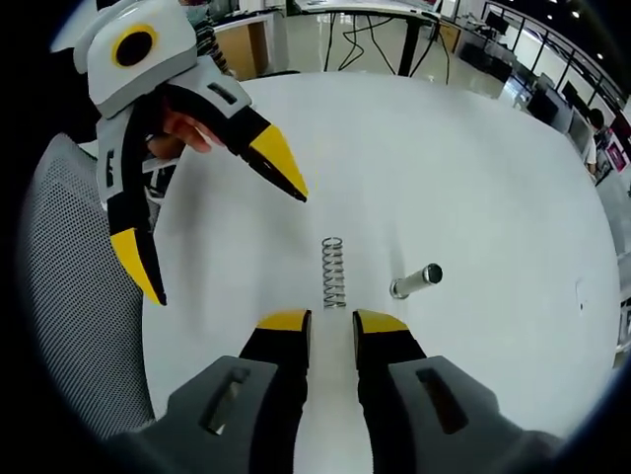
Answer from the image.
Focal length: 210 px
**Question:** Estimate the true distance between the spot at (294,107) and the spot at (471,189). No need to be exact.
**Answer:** 11 in

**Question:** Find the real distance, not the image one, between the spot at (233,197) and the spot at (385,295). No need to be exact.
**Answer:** 7 in

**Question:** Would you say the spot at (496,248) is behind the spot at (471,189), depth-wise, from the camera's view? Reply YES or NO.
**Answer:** NO

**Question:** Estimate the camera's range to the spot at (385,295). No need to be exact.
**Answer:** 6 in

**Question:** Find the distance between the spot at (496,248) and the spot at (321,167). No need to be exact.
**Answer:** 9 in

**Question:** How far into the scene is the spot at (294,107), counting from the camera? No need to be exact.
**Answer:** 11 in

